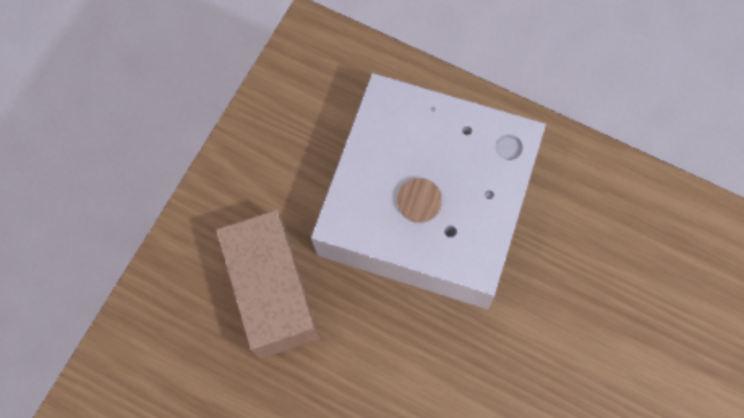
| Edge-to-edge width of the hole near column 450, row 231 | 13 millimetres |
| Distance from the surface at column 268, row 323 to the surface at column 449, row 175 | 237 millimetres |
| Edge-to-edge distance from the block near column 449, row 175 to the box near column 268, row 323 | 24 millimetres |
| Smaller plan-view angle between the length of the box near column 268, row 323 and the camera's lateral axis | 72 deg |
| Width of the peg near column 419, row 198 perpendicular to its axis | 45 millimetres |
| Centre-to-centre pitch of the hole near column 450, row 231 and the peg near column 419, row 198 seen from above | 45 millimetres |
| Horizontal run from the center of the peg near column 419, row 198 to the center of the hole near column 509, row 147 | 111 millimetres |
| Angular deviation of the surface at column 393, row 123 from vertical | 90 deg |
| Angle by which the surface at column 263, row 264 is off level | 0 deg |
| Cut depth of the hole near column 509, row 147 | 9 millimetres |
